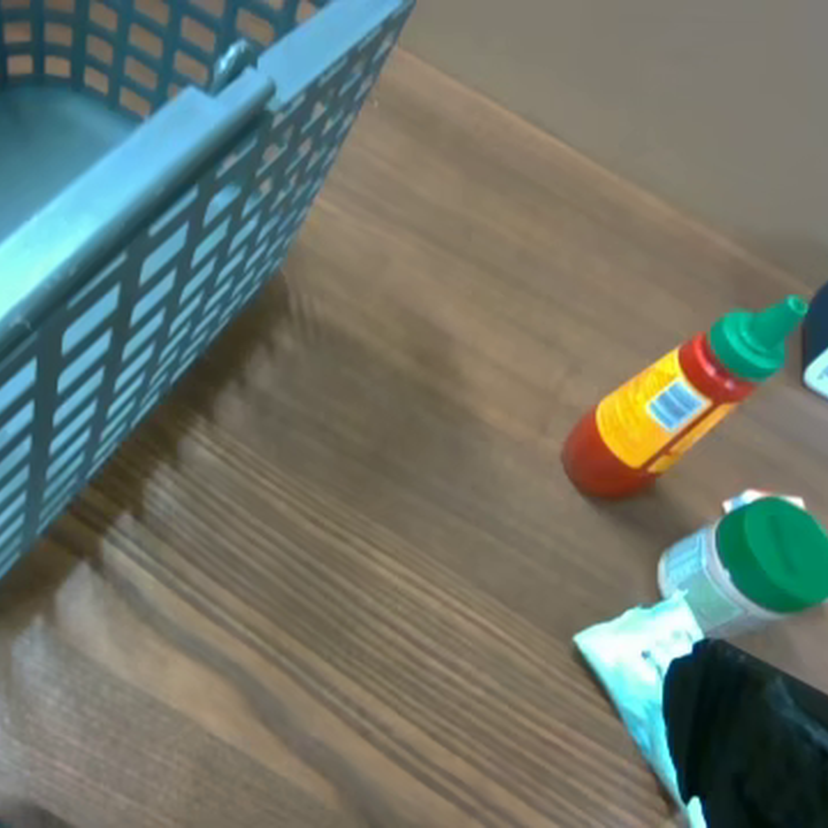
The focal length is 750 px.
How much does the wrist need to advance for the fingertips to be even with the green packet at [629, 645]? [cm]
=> ~26.0 cm.
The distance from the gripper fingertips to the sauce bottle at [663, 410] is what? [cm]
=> ~39.7 cm.
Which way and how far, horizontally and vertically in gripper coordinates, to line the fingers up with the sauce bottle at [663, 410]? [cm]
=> 19.7 cm to the right; 11.8 cm down.
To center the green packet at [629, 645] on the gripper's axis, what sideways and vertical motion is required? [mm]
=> 176 mm to the right; 238 mm down.
